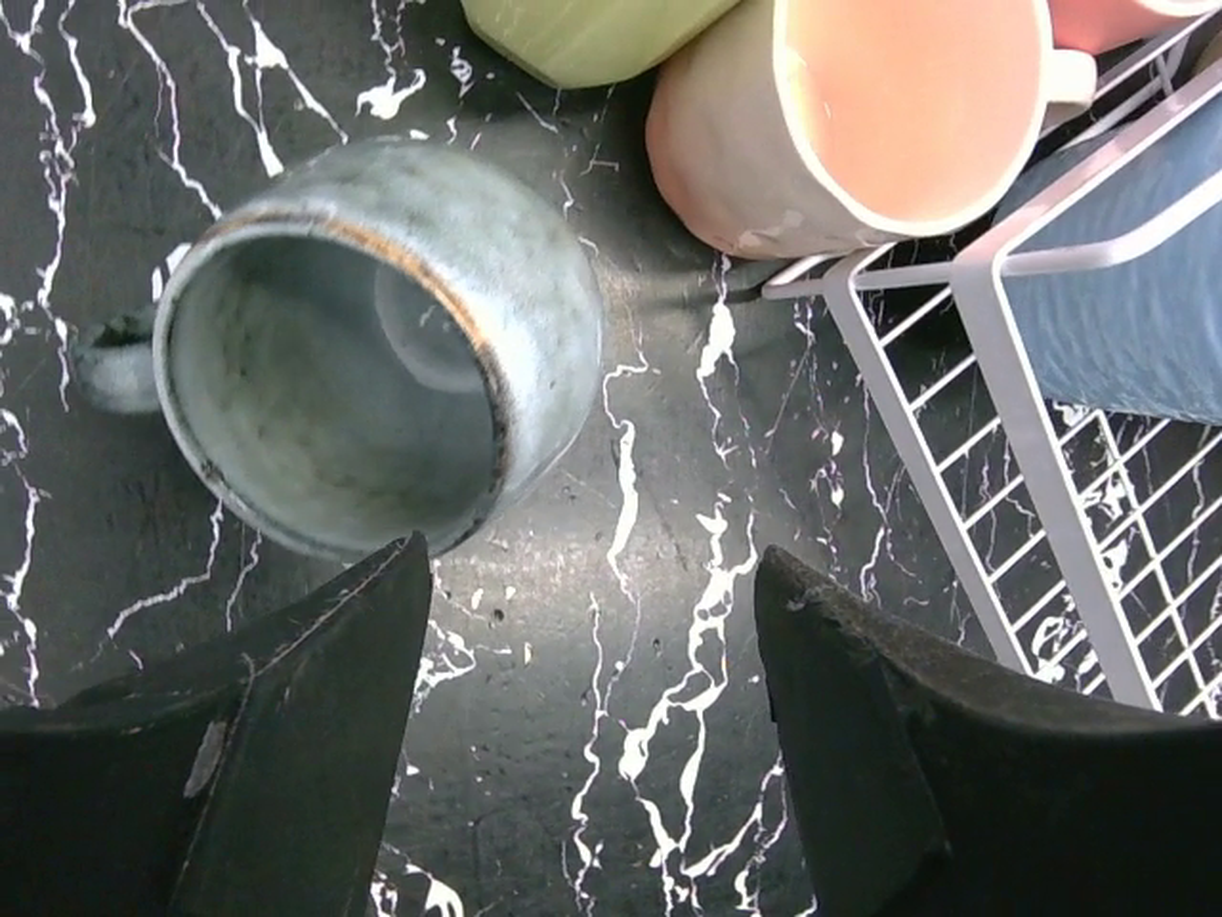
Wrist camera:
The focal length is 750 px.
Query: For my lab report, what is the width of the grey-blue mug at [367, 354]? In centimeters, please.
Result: ~10.2 cm
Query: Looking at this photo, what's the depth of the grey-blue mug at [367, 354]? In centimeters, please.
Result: ~23.1 cm
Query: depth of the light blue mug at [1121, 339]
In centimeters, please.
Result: ~21.3 cm
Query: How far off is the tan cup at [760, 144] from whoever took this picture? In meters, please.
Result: ~0.190 m
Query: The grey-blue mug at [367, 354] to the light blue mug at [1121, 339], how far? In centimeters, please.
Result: ~22.3 cm
